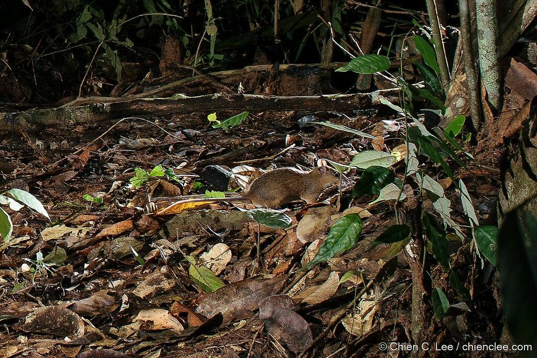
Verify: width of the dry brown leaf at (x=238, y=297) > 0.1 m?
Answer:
No.
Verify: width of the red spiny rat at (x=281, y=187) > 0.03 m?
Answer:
Yes.
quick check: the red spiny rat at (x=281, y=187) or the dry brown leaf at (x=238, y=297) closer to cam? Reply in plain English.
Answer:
The dry brown leaf is closer to the camera.
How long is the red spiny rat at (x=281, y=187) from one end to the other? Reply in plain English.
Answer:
Best guess, 0.33 m.
